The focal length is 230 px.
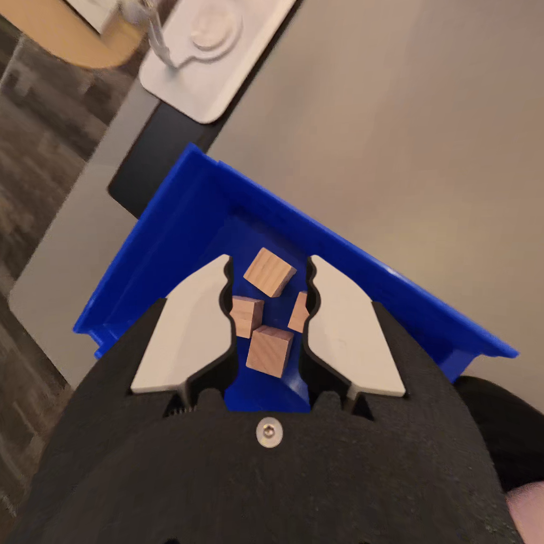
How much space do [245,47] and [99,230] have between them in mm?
333

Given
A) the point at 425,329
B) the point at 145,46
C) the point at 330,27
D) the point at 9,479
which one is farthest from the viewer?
the point at 9,479

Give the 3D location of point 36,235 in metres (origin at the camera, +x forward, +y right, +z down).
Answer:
(1.448, -1.493, -0.235)

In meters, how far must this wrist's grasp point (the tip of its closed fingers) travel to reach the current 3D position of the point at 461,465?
0.12

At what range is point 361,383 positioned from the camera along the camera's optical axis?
0.208 feet

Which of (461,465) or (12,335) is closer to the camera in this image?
(461,465)

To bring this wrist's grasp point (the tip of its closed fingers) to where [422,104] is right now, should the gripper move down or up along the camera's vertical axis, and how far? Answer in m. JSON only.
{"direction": "up", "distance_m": 0.173}

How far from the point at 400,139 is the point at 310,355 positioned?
28.0 centimetres

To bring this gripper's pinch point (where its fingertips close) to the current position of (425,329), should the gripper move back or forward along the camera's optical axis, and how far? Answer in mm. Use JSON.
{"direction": "forward", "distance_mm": 69}

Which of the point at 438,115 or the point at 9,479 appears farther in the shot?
the point at 9,479

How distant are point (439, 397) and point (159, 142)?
410 millimetres

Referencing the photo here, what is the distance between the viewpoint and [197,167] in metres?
0.22

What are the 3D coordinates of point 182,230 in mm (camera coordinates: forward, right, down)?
(250, -98, -46)

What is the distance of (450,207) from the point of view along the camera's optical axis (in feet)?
0.77

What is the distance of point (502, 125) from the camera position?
227 mm

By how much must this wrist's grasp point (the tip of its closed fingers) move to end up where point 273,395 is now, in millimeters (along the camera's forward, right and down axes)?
(124, 2, 153)

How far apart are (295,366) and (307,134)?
27.8 cm

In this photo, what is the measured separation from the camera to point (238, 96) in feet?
1.01

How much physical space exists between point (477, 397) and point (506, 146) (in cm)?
24.2

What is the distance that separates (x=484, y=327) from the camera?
0.727 ft

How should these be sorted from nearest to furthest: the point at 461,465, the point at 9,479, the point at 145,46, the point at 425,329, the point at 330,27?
1. the point at 461,465
2. the point at 425,329
3. the point at 330,27
4. the point at 145,46
5. the point at 9,479

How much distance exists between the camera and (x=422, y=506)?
40 mm

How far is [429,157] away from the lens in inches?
9.54

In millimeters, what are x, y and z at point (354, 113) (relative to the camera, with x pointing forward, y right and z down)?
(265, 96, -185)

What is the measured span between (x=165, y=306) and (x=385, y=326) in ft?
0.27

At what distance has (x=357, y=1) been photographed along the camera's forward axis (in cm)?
27.2

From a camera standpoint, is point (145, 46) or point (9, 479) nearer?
point (145, 46)
